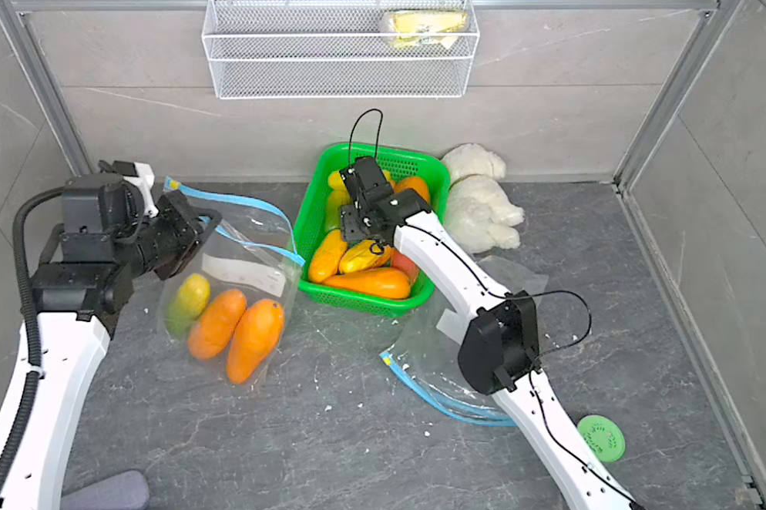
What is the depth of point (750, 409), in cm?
92.5
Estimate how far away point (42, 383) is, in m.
0.46
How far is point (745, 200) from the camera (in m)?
0.94
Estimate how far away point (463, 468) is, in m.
0.85
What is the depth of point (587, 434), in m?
0.83
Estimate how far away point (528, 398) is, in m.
0.72
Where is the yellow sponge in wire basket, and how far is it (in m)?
(411, 28), 0.869 m
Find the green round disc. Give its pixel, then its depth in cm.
(609, 445), 82.2 cm
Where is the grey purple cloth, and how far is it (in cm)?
(124, 495), 79.6 cm
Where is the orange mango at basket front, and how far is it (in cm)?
(394, 284), 96.2 cm
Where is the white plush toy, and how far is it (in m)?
(484, 216), 1.024 m
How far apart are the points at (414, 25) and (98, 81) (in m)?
0.61
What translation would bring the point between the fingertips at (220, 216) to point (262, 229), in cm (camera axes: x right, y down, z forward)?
4.9, 1.9, 6.3
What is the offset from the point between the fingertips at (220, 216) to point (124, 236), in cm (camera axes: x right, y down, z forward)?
-7.0, 2.5, -15.8
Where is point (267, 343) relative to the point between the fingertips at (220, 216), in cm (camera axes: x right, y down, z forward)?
4.9, 19.8, 13.6
